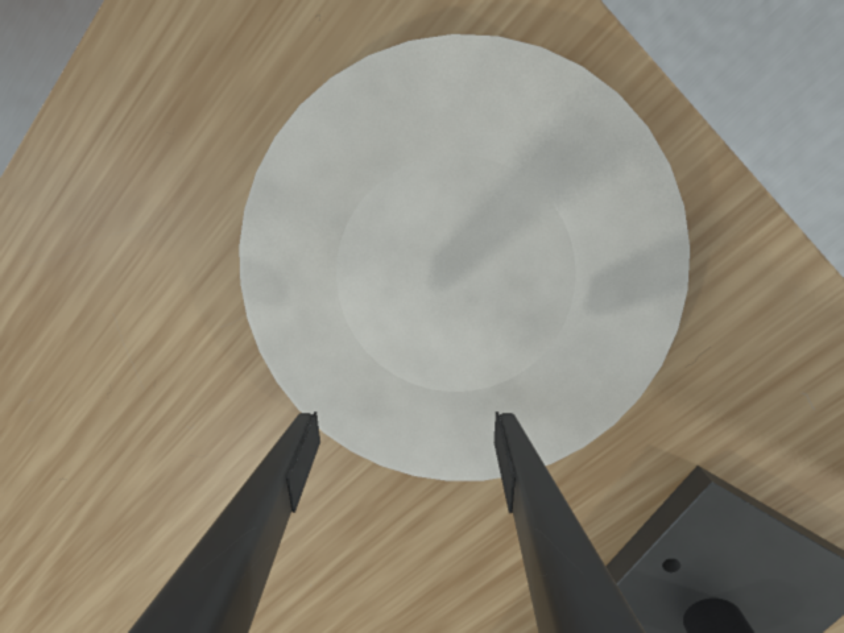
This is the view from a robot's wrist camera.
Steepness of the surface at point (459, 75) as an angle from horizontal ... 17°
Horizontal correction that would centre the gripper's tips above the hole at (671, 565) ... 16.9 cm
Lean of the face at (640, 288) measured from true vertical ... 73°
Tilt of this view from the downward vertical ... 16°
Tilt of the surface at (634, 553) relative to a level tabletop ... 89°
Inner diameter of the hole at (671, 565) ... 1.0 cm
